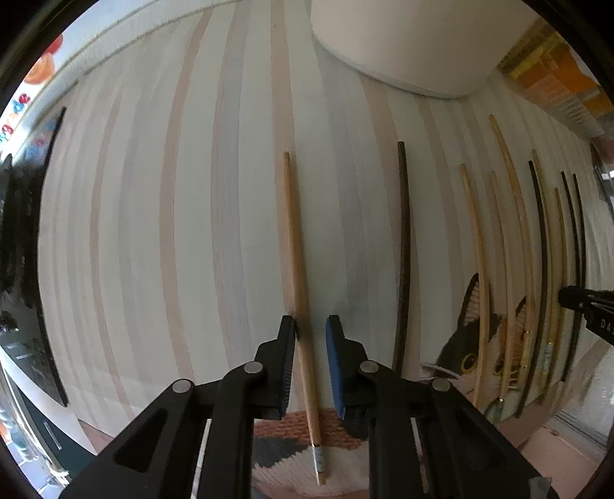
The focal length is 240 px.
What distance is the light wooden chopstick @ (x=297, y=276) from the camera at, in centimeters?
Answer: 12 cm or so.
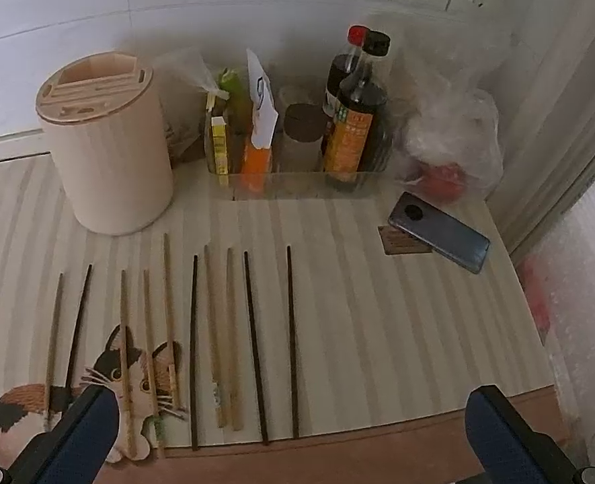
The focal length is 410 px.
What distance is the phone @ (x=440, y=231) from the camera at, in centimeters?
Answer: 62 cm or so.
